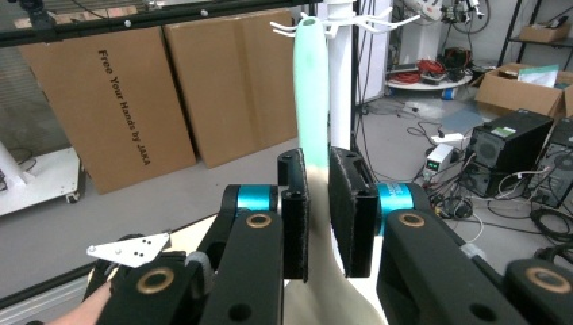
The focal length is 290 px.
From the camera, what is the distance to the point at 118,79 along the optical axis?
1.569 meters

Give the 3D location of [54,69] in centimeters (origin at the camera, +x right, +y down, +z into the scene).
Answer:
(-111.9, -44.6, 140.8)

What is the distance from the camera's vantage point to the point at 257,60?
1.820 metres

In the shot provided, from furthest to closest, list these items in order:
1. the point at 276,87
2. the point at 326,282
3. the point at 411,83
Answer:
the point at 411,83, the point at 276,87, the point at 326,282

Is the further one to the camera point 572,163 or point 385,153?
point 385,153

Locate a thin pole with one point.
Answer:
[342, 81]

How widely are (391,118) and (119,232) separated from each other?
2.096 m

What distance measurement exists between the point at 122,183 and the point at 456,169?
6.661ft

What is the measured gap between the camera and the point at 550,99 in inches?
76.28

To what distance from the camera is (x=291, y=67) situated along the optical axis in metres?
1.970

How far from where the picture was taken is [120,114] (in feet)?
5.440

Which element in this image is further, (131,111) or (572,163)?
(131,111)

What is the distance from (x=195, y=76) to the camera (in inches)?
65.69

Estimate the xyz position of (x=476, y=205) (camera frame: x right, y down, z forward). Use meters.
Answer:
(1.003, 0.227, 1.539)

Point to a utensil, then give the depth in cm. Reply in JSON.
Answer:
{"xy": [311, 87], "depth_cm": 11.7}

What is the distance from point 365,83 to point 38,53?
212.8 centimetres

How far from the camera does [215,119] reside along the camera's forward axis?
186.3 centimetres

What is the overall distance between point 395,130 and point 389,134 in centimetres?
7.9

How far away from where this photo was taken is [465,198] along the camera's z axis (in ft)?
5.021
